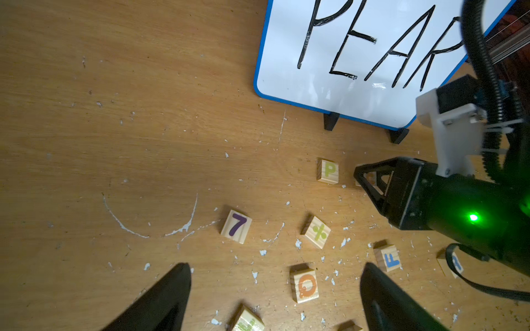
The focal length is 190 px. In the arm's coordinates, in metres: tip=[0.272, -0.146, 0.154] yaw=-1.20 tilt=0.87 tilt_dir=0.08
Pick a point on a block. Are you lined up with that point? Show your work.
Block: pixel (236, 226)
Going straight down, the gripper lands at: (229, 253)
Offset right in the image ≈ 0.004 m
Offset up in the image ≈ 0.029 m
Image right, in the arm's axes = (cos(yaw), sin(yaw)) = (cos(-1.20), sin(-1.20)) = (0.362, -0.932)
Image up, in the arm's axes = (-sin(yaw), cos(yaw)) = (0.932, 0.362)
Move = offset right · image right + offset up · image up = 0.004 · (0.362, -0.932) + 0.029 · (0.932, 0.362) = (0.028, 0.007) m
Target = tip + move = (0.272, -0.146) + (0.028, 0.007) = (0.300, -0.139) m
Length of the move = √(0.028² + 0.007²) = 0.029 m
Lined up (within 0.02 m)? 0.029 ≥ 0.02, so no
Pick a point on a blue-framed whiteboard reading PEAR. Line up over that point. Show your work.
Blue-framed whiteboard reading PEAR: pixel (350, 58)
Going straight down, the gripper lands at: (229, 253)
Offset right in the image ≈ 0.140 m
Offset up in the image ≈ 0.241 m
Image right, in the arm's axes = (cos(yaw), sin(yaw)) = (cos(-1.20), sin(-1.20)) = (0.362, -0.932)
Image up, in the arm's axes = (-sin(yaw), cos(yaw)) = (0.932, 0.362)
Move = offset right · image right + offset up · image up = 0.140 · (0.362, -0.932) + 0.241 · (0.932, 0.362) = (0.275, -0.043) m
Target = tip + move = (0.272, -0.146) + (0.275, -0.043) = (0.547, -0.189) m
Length of the move = √(0.275² + (-0.043)²) = 0.278 m
Lined up already (within 0.02 m)? 0.278 ≥ 0.02, so no
